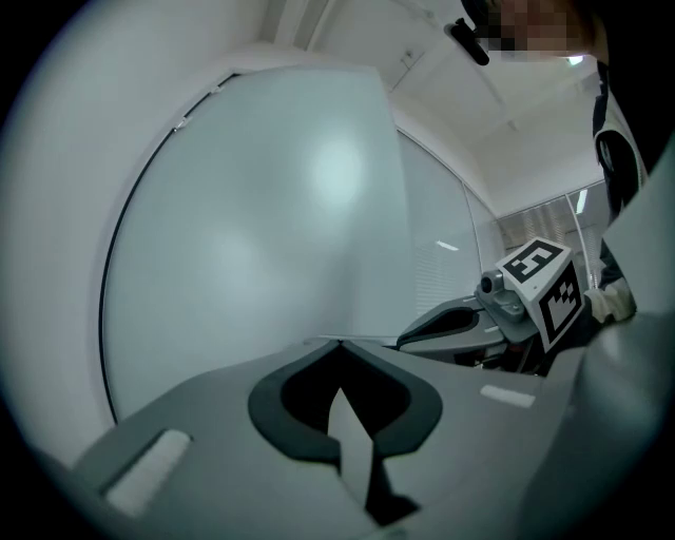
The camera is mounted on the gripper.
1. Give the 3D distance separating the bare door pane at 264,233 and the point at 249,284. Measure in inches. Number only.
3.5
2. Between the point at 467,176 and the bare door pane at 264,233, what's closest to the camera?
bare door pane at 264,233
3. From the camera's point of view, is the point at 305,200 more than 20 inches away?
No
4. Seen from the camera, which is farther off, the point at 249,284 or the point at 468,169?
point at 468,169
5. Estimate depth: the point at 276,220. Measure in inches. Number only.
10.1
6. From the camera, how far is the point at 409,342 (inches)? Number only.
6.0
